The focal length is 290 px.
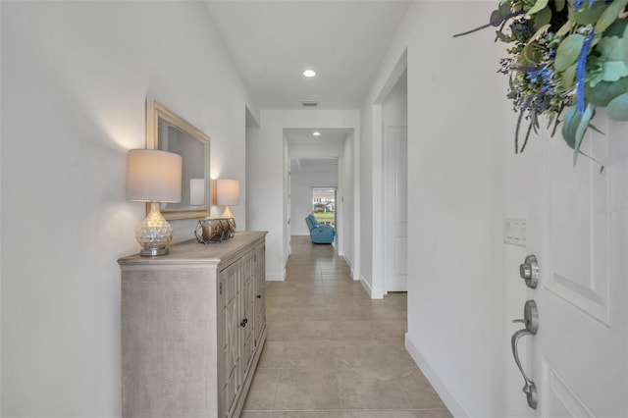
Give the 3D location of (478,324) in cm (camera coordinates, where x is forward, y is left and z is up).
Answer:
(147, -82, -57)

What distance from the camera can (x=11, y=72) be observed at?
872mm

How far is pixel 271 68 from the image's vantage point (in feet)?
11.7

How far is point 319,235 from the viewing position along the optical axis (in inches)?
381

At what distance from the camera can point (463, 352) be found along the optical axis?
5.30ft

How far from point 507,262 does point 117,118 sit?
1.85m

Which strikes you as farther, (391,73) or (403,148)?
(403,148)

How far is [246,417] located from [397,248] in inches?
118

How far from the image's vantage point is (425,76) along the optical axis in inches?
85.5

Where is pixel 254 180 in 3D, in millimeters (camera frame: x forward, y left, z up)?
(5027, 1015, 495)

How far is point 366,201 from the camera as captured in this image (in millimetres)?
4410

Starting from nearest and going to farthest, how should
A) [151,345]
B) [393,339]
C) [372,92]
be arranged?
[151,345] < [393,339] < [372,92]

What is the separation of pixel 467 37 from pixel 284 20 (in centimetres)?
170

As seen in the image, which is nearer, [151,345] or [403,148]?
[151,345]

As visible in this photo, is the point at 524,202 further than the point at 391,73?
No

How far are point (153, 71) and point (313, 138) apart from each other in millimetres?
5142

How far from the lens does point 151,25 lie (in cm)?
163

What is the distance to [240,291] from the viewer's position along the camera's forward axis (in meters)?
1.85

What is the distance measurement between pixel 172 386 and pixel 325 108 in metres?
4.49

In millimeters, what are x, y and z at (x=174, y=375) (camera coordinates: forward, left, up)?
(1348, 641, -762)

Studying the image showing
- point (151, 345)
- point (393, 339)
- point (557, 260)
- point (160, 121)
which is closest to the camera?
point (557, 260)

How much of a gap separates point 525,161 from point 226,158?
8.74ft

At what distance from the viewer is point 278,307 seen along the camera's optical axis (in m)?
3.70
